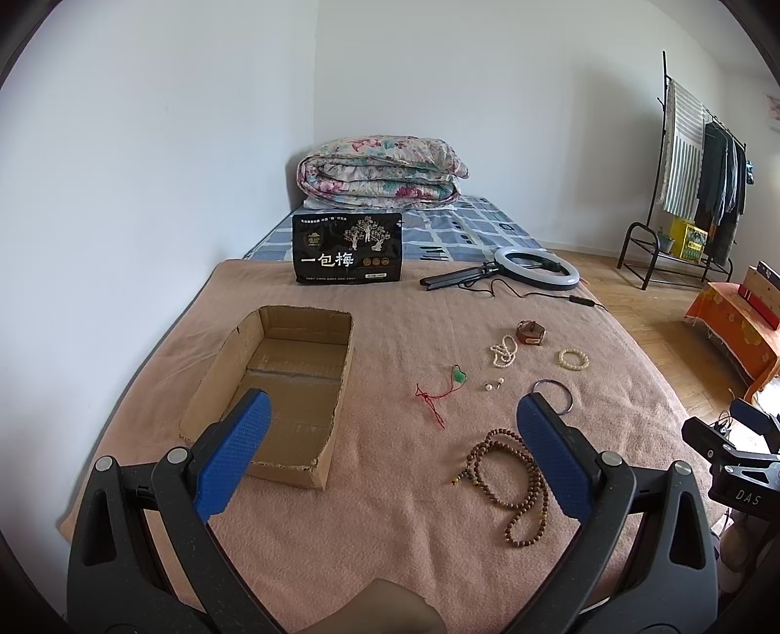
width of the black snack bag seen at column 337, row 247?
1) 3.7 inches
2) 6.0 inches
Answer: 2)
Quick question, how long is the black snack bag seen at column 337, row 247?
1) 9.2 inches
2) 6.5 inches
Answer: 1)
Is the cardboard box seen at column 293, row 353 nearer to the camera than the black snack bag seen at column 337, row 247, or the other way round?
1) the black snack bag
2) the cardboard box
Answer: 2)
